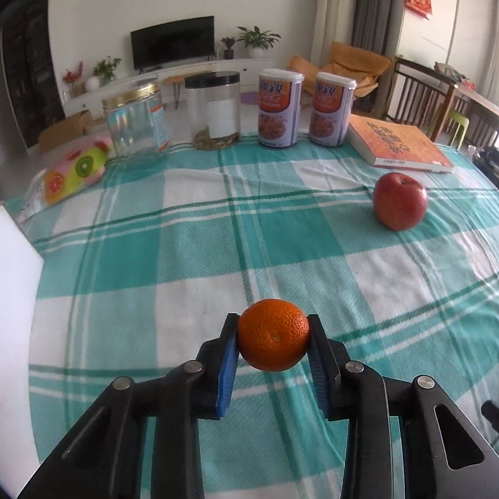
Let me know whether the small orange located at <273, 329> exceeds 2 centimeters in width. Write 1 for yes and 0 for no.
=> 1
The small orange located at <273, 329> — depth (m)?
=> Somewhere near 0.097 meters.
